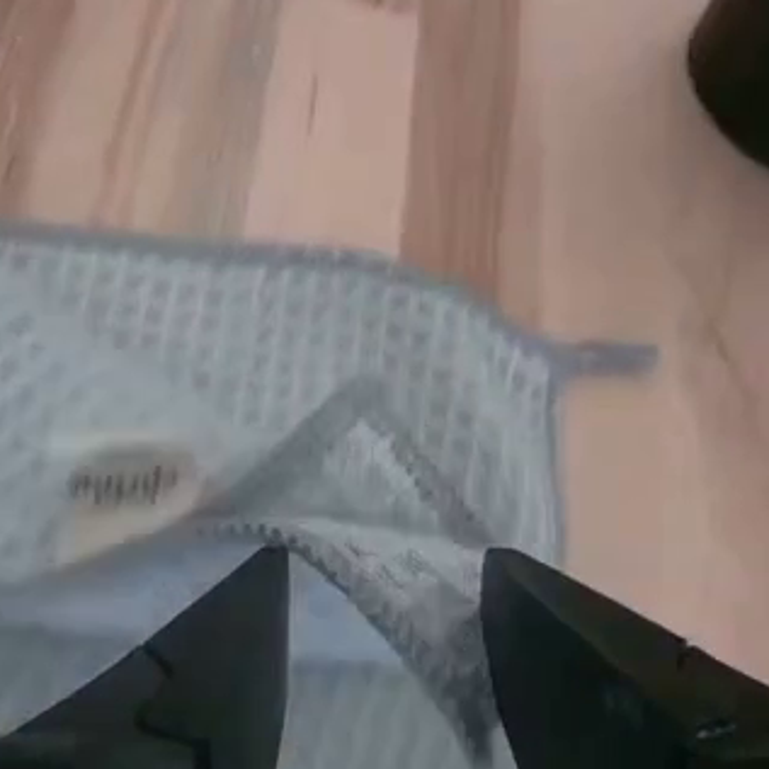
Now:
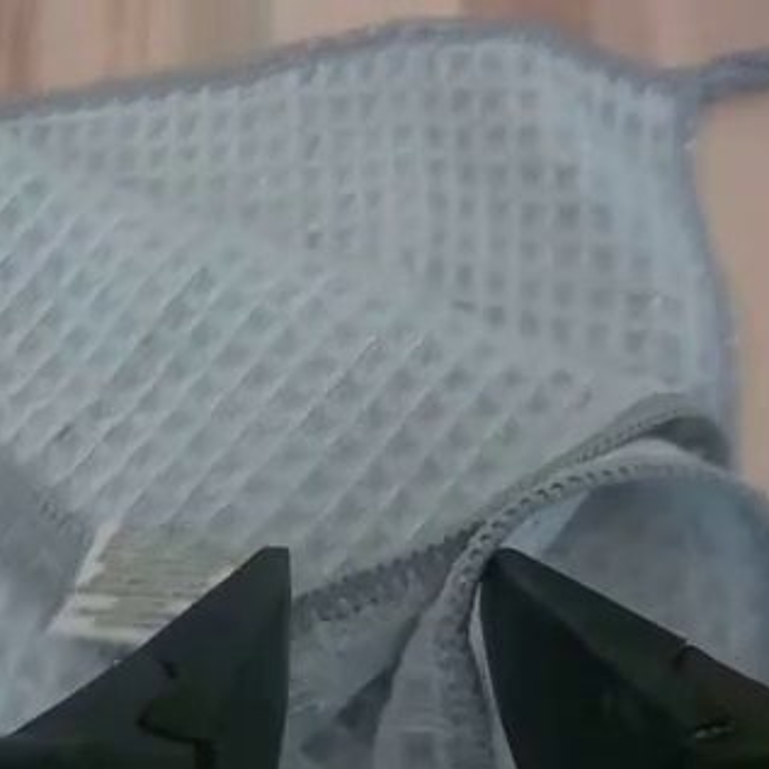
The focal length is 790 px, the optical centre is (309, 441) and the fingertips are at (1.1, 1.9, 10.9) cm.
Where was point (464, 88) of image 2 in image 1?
[399, 323]
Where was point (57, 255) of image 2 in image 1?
[27, 387]
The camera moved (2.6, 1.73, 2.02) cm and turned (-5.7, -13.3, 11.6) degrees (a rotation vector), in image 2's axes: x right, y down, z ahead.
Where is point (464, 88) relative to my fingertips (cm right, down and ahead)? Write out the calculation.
Match in image 1: (399, 323)
Lens distortion: small
Without the rotation = (399, 323) rotated by (5.7, 13.3, -11.6) degrees = (560, 196)
Disparity in y = 196 − 88 = 108 px
Pixels from centre = 196 − 441 = -245 px
Depth = (focal length × move down − pixels from centre × move ahead) ÷ disparity = (790 × 1.73 − (-245) × 2.02) ÷ 108 = (1366.7 − (-494.9)) ÷ 108 = 1861.6 ÷ 108 = 17.2 cm
Right of the camera = (x − centre x) × depth ÷ focal length = (464 − 309) × 17.2 ÷ 790 = 3.4 cm
Down from the camera = (y − centre y) × depth ÷ focal length = (88 − 441) × 17.2 ÷ 790 = -7.7 cm
Offset = (right, down, depth) − fingertips = (3.4, -7.7, 17.2) − (1.1, 1.9, 10.9) = (2.3, -9.6, 6.3) cm
If I closed now, would that point be between the fingertips? no
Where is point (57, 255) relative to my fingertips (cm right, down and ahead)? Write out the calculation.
Match in image 1: (27, 387)
Lens distortion: small
Without the rotation = (27, 387) rotated by (5.7, 13.3, -11.6) degrees = (206, 350)
Disparity in x = 206 − 57 = 149 px
Pixels from centre = 206 − 309 = -103 px
Depth = (focal length × move right − pixels from centre × move ahead) ÷ disparity = (790 × 2.6 − (-103) × 2.02) ÷ 149 = (2054 − (-208.06)) ÷ 149 = 2262.06 ÷ 149 = 15.2 cm
Right of the camera = (x − centre x) × depth ÷ focal length = (57 − 309) × 15.2 ÷ 790 = -4.8 cm
Down from the camera = (y − centre y) × depth ÷ focal length = (255 − 441) × 15.2 ÷ 790 = -3.6 cm
Offset = (right, down, depth) − fingertips = (-4.8, -3.6, 15.2) − (1.1, 1.9, 10.9) = (-5.9, -5.5, 4.3) cm
If I closed now, would that point be between the fingertips? no
